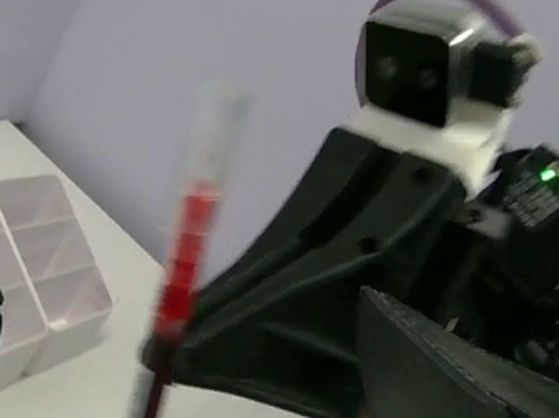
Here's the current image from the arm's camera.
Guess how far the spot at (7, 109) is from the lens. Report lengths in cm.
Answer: 97.1 cm
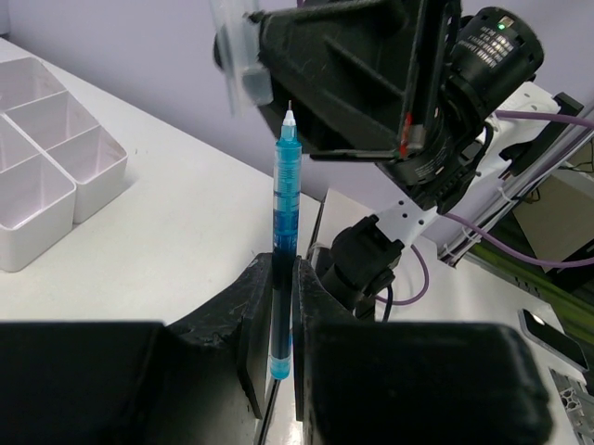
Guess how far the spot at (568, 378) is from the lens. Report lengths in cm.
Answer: 67.7 cm
